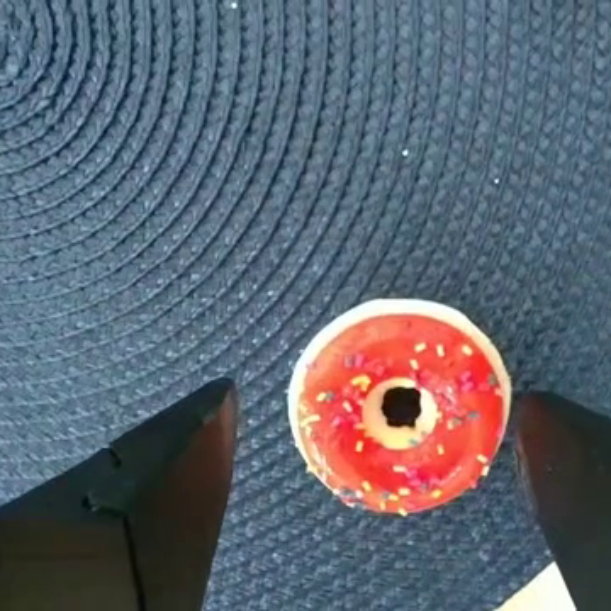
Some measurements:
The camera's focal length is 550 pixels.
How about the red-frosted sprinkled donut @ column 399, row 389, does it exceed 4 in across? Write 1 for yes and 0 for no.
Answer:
0
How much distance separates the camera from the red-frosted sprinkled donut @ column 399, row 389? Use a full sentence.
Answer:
In this image, the depth of the red-frosted sprinkled donut @ column 399, row 389 is roughly 0.128 m.
